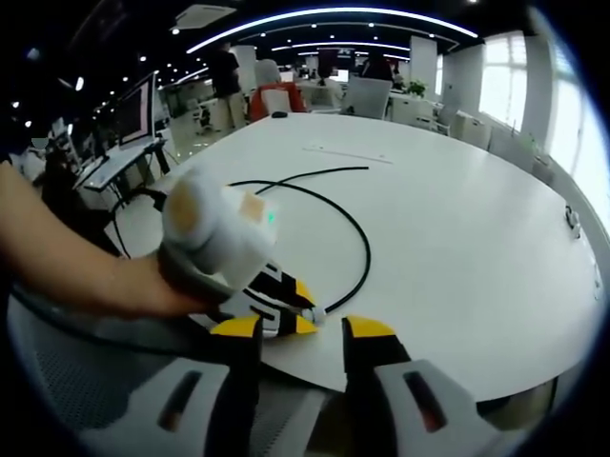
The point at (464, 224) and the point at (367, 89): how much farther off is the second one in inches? approximately 35.8 inches
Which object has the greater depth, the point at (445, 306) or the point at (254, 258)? the point at (445, 306)
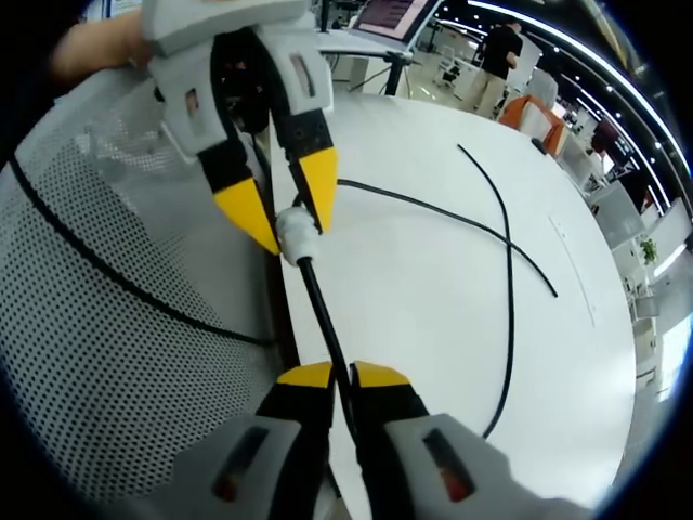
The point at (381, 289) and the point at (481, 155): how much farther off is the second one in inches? approximately 7.6 inches
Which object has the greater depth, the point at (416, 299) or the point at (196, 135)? the point at (416, 299)
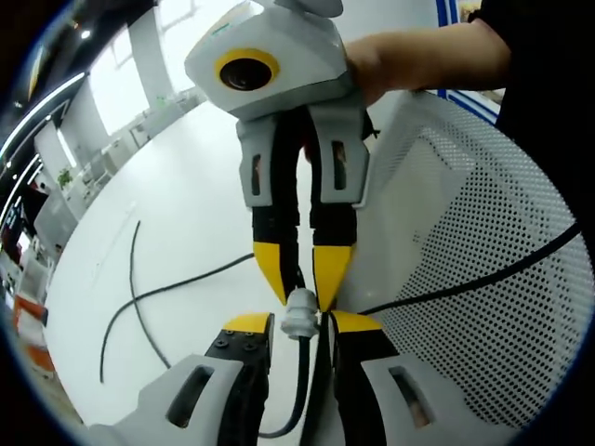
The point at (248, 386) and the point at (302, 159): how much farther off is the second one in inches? approximately 16.3 inches
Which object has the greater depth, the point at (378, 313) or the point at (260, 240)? the point at (378, 313)
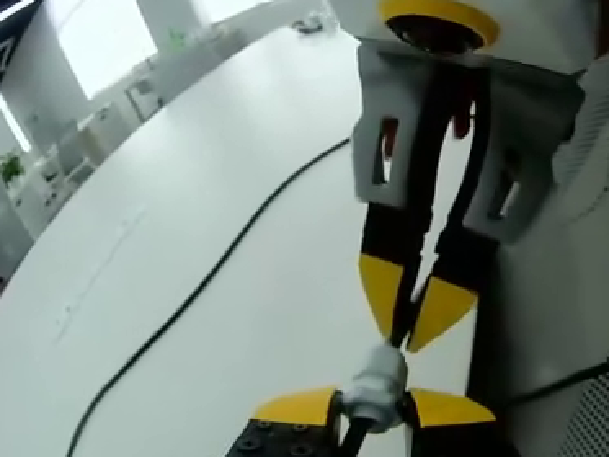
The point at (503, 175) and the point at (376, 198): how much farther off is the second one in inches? approximately 1.3 inches
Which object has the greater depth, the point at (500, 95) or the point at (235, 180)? the point at (235, 180)
